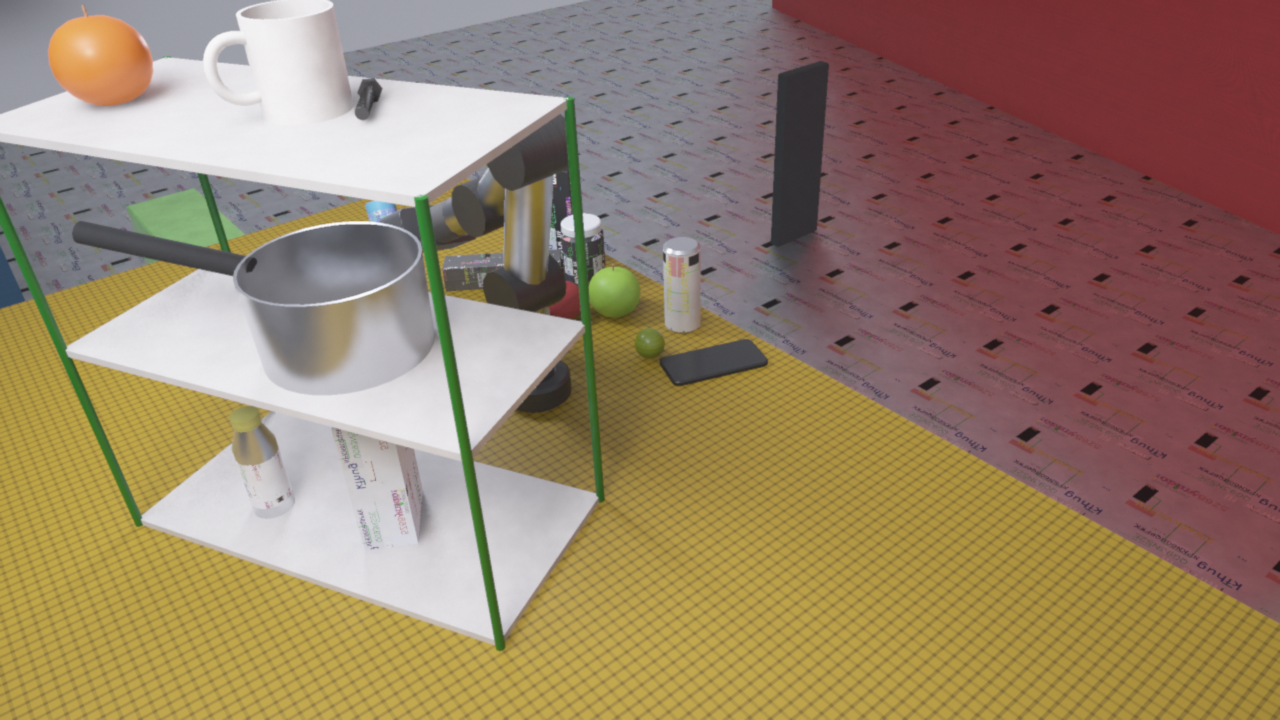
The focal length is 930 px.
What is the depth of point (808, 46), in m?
5.27
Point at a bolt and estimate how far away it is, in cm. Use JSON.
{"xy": [367, 97], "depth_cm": 79.4}
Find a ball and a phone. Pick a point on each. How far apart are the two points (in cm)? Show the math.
Ball: pixel (649, 343), depth ≈ 128.9 cm
Phone: pixel (713, 362), depth ≈ 128.8 cm
Offset in the image plane ≈ 9.2 cm
Depth offset = 128.9 − 128.8 = 0.1 cm
Distance = √(offset in the image plane² + depth offset²) = √(9.2² + 0.1²) = 9.2 cm
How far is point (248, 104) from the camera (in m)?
0.78
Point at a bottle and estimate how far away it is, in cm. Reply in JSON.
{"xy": [260, 464], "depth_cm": 101.5}
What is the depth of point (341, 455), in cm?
93.5
